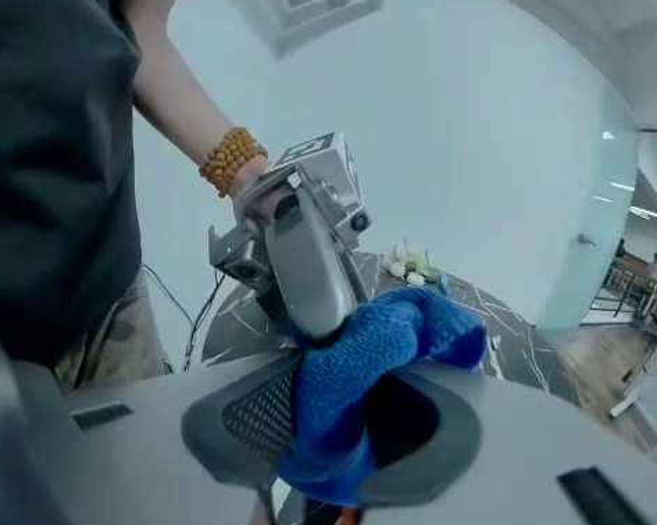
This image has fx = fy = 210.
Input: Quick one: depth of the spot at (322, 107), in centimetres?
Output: That's 95.3 centimetres.
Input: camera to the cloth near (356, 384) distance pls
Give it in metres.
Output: Looks like 0.083 metres.
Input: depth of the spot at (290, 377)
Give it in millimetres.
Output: Around 88 millimetres.
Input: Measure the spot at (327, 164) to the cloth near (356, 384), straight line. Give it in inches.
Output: Close to 5.5 inches.
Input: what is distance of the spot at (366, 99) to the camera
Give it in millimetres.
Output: Roughly 915 millimetres from the viewpoint.
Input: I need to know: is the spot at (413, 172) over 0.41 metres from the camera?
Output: Yep
